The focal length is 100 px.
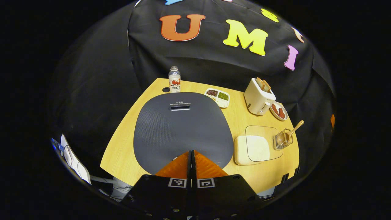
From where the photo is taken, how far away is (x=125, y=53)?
0.472 m

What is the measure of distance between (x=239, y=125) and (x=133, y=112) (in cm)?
53.2

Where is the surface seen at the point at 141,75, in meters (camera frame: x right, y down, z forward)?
(-0.466, -0.355, 0.712)

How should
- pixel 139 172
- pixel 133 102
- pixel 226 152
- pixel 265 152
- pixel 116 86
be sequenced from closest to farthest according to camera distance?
1. pixel 226 152
2. pixel 139 172
3. pixel 265 152
4. pixel 116 86
5. pixel 133 102

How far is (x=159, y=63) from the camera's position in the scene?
2.036ft

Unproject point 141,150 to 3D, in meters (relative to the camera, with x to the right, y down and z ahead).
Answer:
(-0.095, 0.080, 0.145)

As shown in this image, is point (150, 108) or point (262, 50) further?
point (262, 50)

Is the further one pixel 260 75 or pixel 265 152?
pixel 260 75

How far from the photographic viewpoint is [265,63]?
495 mm

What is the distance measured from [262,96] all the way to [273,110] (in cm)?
25.4

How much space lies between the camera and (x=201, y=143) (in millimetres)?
166

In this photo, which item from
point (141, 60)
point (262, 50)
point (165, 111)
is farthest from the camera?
point (141, 60)

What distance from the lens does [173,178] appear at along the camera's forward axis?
0.070 metres

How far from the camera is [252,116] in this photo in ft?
1.553

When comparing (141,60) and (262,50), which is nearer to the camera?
(262,50)

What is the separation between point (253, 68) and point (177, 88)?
0.581 m

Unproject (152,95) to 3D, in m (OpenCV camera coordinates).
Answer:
(-0.250, -0.109, 0.535)

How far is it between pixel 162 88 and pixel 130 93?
39.6cm

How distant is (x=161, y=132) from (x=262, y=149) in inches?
15.93

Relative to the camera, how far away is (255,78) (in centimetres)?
62.1

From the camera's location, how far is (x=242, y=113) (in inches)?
18.99

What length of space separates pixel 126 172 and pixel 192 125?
1.145 feet

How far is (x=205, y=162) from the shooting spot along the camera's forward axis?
0.104 metres
